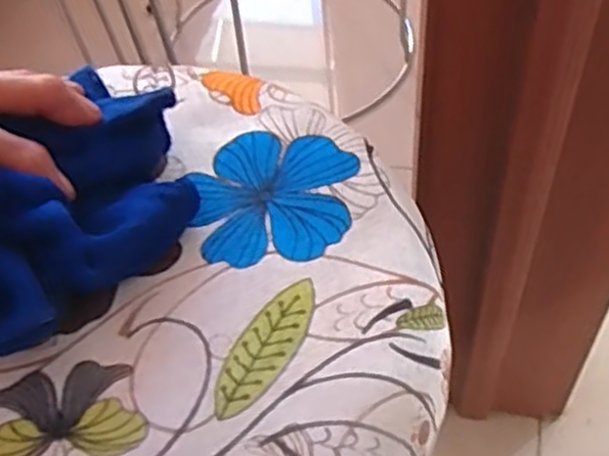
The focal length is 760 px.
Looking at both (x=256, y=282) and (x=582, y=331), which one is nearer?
(x=256, y=282)

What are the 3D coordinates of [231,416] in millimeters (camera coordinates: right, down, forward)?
(-26, 67, 267)

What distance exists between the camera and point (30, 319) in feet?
0.86

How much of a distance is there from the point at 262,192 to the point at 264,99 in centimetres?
6.0

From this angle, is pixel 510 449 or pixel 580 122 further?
pixel 510 449

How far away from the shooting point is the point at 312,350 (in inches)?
11.08

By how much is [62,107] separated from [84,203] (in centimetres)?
4.0

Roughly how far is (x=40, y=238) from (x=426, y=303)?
0.15m

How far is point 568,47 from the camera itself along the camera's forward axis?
383 mm

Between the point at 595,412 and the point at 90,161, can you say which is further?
the point at 595,412

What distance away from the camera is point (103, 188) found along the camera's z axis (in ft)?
1.02

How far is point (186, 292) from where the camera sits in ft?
0.98

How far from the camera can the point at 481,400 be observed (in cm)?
68.3

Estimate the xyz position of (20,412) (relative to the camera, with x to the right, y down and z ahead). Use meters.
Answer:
(-0.102, 0.066, 0.272)

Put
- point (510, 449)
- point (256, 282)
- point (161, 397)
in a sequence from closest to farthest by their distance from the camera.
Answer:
point (161, 397)
point (256, 282)
point (510, 449)

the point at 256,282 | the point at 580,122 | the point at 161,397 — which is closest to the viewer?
the point at 161,397

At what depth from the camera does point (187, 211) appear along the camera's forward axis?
312 mm

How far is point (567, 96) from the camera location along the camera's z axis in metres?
0.41

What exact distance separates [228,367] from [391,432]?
63 millimetres

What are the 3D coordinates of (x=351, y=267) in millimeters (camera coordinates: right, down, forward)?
(19, 16, 303)

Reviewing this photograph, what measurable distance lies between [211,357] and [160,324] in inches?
1.00

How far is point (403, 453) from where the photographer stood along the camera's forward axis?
0.881 feet

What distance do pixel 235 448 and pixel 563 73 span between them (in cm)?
26.2
